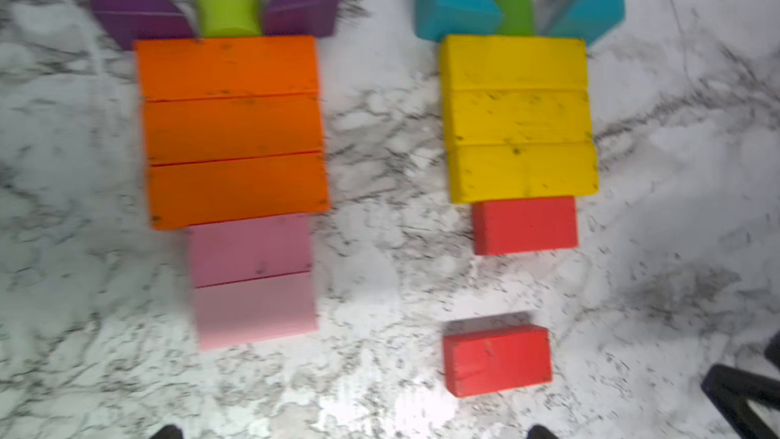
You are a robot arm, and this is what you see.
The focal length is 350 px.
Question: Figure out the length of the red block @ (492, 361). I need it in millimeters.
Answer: 61 mm.

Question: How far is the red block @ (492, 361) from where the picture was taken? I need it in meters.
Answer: 0.194 m.

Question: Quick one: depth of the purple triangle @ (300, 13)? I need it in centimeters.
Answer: 17.0 cm.

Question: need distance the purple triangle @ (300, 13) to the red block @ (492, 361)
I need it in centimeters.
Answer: 19.8 cm.

